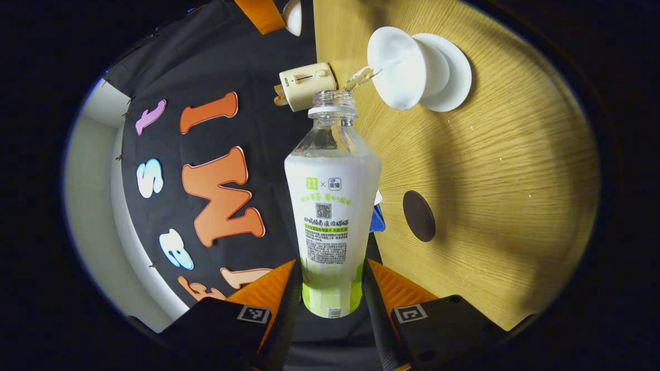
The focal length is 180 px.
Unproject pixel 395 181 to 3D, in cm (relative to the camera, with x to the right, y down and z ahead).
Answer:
(13.0, -1.0, 33.8)

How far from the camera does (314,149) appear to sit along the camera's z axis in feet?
0.312

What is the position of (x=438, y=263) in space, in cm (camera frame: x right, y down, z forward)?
(18.9, 15.4, 24.0)

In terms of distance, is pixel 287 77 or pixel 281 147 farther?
pixel 281 147

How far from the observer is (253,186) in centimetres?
59.2

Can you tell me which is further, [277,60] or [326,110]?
[277,60]

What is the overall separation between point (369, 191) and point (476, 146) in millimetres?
121

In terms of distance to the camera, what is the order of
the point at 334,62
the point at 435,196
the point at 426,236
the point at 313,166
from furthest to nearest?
the point at 334,62 > the point at 426,236 > the point at 435,196 > the point at 313,166

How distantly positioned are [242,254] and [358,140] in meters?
0.692

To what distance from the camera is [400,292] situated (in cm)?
8.6

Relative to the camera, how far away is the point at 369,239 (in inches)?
24.83

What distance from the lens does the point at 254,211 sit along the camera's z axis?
0.585 meters

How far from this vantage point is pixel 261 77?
60.2 centimetres

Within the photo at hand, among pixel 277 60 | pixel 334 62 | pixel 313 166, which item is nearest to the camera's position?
pixel 313 166

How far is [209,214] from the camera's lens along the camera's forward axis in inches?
22.58

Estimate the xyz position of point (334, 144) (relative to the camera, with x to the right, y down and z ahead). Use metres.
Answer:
(0.002, -0.026, 0.096)

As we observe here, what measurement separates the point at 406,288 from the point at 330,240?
63 millimetres

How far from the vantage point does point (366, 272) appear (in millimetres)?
121

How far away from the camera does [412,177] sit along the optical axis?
0.880 feet

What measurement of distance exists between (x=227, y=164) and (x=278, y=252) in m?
0.415

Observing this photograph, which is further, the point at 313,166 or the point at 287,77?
the point at 287,77

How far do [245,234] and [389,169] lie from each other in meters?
0.552

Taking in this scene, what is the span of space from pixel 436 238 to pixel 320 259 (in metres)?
0.222
